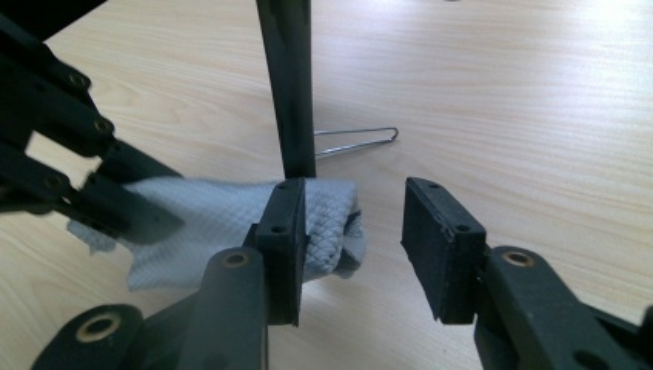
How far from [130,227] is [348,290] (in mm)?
116

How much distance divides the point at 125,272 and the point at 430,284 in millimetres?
218

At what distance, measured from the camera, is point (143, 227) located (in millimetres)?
134

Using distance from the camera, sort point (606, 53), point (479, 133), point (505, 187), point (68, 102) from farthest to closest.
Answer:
1. point (606, 53)
2. point (479, 133)
3. point (505, 187)
4. point (68, 102)

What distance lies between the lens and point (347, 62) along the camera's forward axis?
1.057ft

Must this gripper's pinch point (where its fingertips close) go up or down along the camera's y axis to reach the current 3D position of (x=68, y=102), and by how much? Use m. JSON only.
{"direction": "up", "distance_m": 0.039}

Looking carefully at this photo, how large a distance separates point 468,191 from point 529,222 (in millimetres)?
38

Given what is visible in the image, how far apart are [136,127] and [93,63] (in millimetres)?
176

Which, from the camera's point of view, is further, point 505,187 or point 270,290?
point 505,187

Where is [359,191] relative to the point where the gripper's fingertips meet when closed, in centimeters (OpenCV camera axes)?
(1.4, -0.2, 11.8)

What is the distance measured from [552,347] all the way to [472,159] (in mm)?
198

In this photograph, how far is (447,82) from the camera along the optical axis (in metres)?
0.28

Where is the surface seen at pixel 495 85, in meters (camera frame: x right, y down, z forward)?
(0.135, -0.079, 0.267)

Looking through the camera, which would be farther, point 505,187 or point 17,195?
point 505,187

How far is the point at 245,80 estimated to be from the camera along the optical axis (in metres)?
0.34

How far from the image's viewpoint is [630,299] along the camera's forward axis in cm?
16.3

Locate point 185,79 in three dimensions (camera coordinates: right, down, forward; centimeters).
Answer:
(-15.1, -11.3, 35.9)

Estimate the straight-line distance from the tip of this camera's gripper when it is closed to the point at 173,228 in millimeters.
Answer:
80

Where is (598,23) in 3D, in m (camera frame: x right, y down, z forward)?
(0.236, -0.140, 0.289)

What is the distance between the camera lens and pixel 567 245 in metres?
0.18

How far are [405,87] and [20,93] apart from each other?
0.25 m

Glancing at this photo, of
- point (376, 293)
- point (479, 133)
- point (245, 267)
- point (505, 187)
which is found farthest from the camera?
point (479, 133)

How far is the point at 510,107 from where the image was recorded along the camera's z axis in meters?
0.25

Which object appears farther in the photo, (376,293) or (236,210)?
(376,293)

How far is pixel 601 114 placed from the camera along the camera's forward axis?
231 mm

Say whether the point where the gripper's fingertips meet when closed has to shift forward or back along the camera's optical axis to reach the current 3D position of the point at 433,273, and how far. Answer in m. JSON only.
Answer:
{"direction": "back", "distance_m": 0.029}

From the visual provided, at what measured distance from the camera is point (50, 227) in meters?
0.27
